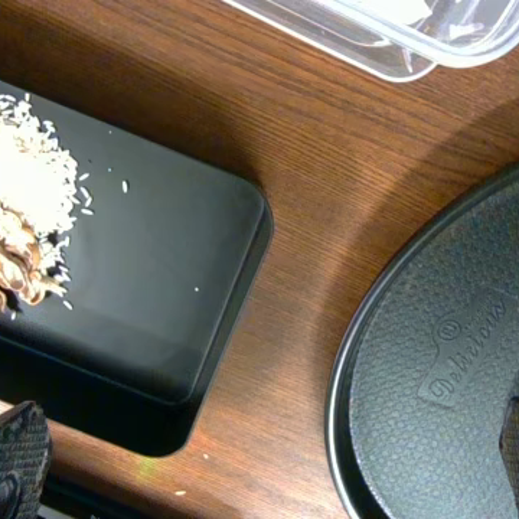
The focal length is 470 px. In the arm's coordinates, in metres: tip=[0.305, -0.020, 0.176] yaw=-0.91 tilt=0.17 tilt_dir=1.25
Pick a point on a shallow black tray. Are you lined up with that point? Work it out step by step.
Shallow black tray: at (113, 361)
Going straight down, the gripper lands at: (308, 219)
Error right in the image ≈ -0.128 m
Error up in the image ≈ -0.102 m
Image right, in the arm's axes = (cos(yaw), sin(yaw)) = (cos(-0.91), sin(-0.91)) = (0.614, -0.790)
Image up, in the arm's axes = (-sin(yaw), cos(yaw)) = (0.790, 0.614)
Move = error right × image right + error up × image up = -0.128 × (0.614, -0.790) + (-0.102) × (0.790, 0.614) = (-0.159, 0.038) m
Goal = tip + move = (0.305, -0.020) + (-0.159, 0.038) = (0.146, 0.018) m
Distance to move = √((-0.159)² + 0.038²) = 0.163 m
Lined up (within 0.02 m)? 0.163 ≥ 0.02, so no
